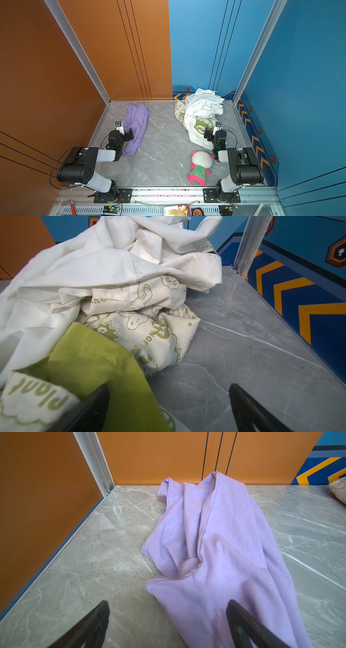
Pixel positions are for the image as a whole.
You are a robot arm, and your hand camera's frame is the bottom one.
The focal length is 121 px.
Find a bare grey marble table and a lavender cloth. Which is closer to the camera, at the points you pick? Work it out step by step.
Bare grey marble table: at (75, 553), depth ≈ 23.2 cm
Lavender cloth: at (215, 544), depth ≈ 16.6 cm
Comparison: 16.6 < 23.2
Closer: lavender cloth
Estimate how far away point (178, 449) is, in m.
0.359
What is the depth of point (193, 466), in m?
0.385
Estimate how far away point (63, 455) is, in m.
0.300
